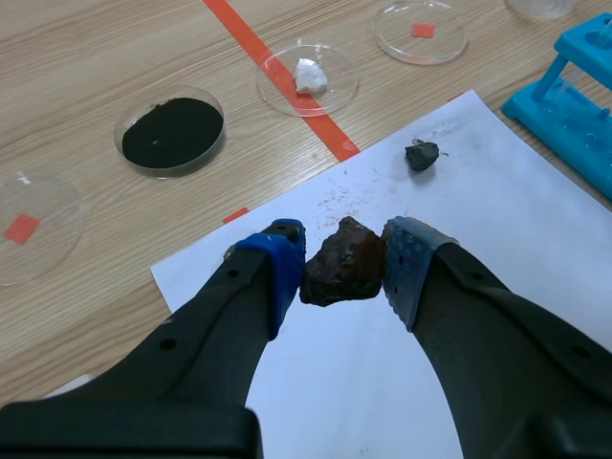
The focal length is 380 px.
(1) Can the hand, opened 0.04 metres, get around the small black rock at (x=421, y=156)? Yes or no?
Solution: yes
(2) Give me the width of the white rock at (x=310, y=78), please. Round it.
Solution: 0.03 metres
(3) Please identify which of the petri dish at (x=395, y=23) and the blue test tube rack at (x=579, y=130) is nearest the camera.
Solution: the blue test tube rack
